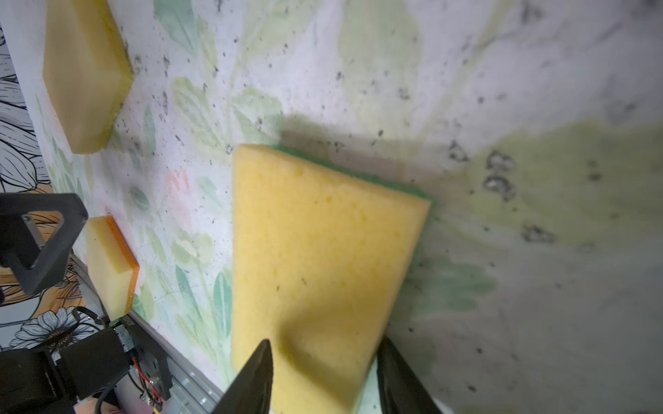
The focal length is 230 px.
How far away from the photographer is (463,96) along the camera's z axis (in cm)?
6.2

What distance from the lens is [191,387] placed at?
24.8cm

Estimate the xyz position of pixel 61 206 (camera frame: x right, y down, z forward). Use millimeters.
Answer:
(-152, -7, 134)

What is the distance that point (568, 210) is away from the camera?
0.056m

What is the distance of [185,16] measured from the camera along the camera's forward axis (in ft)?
0.375

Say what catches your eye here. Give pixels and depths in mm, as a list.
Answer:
- green-backed yellow sponge [323, 233]: 75 mm

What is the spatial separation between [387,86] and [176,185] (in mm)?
151

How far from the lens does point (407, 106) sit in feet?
0.230

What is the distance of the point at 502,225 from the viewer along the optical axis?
0.210ft

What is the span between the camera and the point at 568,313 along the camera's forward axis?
0.199 ft

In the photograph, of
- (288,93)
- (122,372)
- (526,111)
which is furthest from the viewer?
(122,372)

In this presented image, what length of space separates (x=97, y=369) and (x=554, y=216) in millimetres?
409

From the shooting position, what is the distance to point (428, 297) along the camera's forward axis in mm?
81

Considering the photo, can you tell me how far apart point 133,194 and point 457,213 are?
0.250 meters

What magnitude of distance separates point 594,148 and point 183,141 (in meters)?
0.175

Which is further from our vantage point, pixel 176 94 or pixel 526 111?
pixel 176 94

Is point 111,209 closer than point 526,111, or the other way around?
point 526,111

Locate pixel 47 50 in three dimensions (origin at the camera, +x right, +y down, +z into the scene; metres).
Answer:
(-0.208, -0.120, 0.175)
